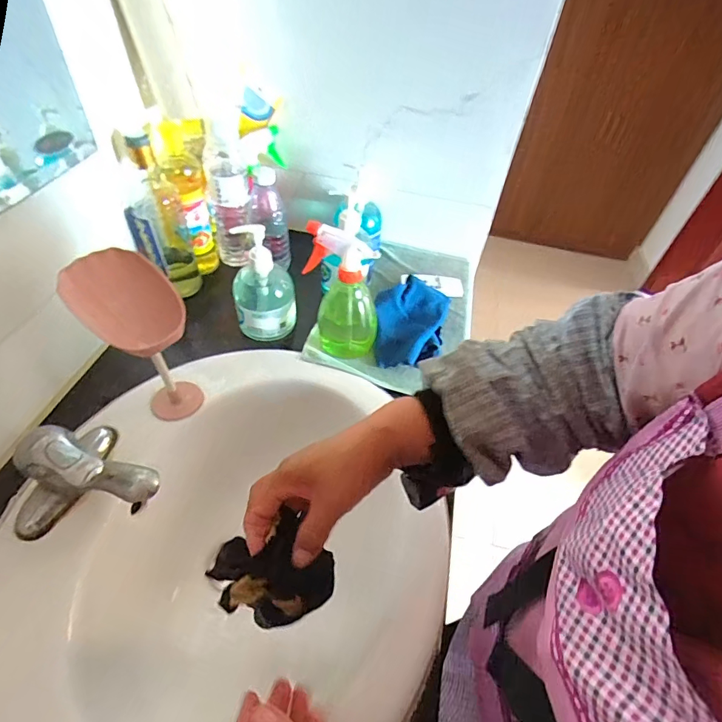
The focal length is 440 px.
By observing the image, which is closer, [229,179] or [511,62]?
[511,62]

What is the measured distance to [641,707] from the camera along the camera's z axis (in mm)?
188

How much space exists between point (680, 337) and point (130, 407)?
0.552 m

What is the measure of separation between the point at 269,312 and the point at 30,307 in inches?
10.65

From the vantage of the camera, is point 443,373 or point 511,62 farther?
point 511,62

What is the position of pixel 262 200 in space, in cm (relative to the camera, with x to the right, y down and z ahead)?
(-16.1, -26.3, 72.0)

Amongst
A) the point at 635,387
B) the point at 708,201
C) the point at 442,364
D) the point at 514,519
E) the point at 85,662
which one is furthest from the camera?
the point at 708,201

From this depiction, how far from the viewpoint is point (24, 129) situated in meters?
0.731

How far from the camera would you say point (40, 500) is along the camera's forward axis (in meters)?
0.449

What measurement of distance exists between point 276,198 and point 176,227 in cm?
15.4

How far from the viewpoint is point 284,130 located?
70.4 cm

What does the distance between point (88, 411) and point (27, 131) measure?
52.8cm

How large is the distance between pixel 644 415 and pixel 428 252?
0.576m

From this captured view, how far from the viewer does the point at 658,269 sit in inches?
80.84

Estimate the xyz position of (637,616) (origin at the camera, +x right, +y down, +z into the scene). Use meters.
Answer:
(0.118, 0.109, 0.182)

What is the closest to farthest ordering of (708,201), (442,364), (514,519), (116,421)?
(442,364) → (116,421) → (514,519) → (708,201)

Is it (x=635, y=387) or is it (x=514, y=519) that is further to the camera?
(x=514, y=519)

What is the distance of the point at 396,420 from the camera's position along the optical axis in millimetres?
334

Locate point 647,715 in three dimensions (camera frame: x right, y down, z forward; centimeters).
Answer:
(12.4, 15.3, 18.5)

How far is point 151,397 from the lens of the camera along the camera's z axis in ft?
1.783

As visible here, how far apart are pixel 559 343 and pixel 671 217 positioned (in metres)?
2.027

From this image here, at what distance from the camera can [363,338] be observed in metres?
0.641

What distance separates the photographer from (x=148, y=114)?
2.024 ft
